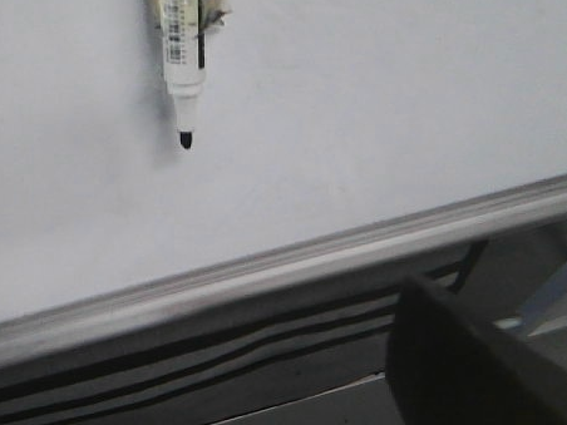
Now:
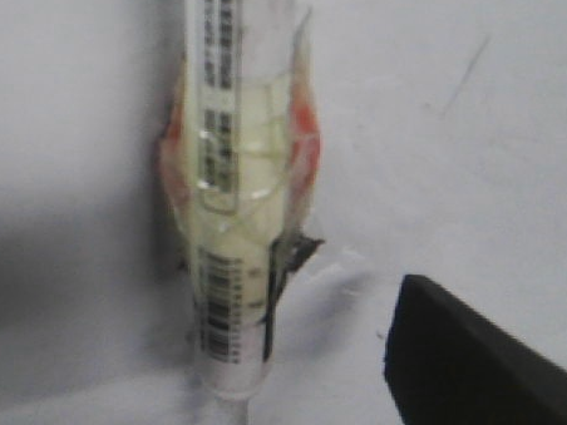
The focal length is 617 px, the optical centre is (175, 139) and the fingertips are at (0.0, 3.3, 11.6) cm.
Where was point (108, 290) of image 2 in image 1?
[116, 59]
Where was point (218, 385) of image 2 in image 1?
[176, 82]
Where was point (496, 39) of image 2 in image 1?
out of view
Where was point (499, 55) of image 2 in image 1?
out of view
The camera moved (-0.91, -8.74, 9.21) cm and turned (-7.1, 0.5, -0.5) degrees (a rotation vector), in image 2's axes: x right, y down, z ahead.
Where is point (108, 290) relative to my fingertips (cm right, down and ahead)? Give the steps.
Match in image 1: (116, 59)
Lens distortion: small
Without the rotation = (116, 59) rotated by (7.1, -0.5, 0.5) degrees = (110, -21)
Shift in y = -21 - 290 = -311 px
Pixels from centre = -21 - 139 = -160 px
Depth = (focal length · move down - pixels from centre · move ahead) / shift = (617 · (-8.74) - (-160) · 9.21) / (-311) = (-5392.58 - (-1473.6)) / (-311) = -3918.98 / (-311) = 12.6 cm
Right of the camera = (x - centre x) · depth / focal length = (108 - 175) · 12.6 / 617 = -1.4 cm
Down from the camera = (y - centre y) · depth / focal length = (290 - 139) · 12.6 / 617 = 3.1 cm
From the fingertips = (right, down, depth) - fingertips = (-1.4, 3.1, 12.6) - (0.0, 3.3, 11.6) = (-1.4, -0.2, 1.0) cm
Between the fingers? maybe
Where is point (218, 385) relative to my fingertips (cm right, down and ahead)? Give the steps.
Match in image 1: (176, 82)
Lens distortion: small
Without the rotation = (176, 82) rotated by (7.1, -0.5, 0.5) degrees = (171, 4)
Shift in y = 4 - 385 = -381 px
Pixels from centre = 4 - 139 = -135 px
Depth = (focal length · move down - pixels from centre · move ahead) / shift = (617 · (-8.74) - (-135) · 9.21) / (-381) = (-5392.58 - (-1243.35)) / (-381) = -4149.23 / (-381) = 10.9 cm
Right of the camera = (x - centre x) · depth / focal length = (218 - 175) · 10.9 / 617 = 0.8 cm
Down from the camera = (y - centre y) · depth / focal length = (385 - 139) · 10.9 / 617 = 4.3 cm
From the fingertips = (right, down, depth) - fingertips = (0.8, 4.3, 10.9) - (0.0, 3.3, 11.6) = (0.8, 1.0, -0.7) cm
Between the fingers? yes
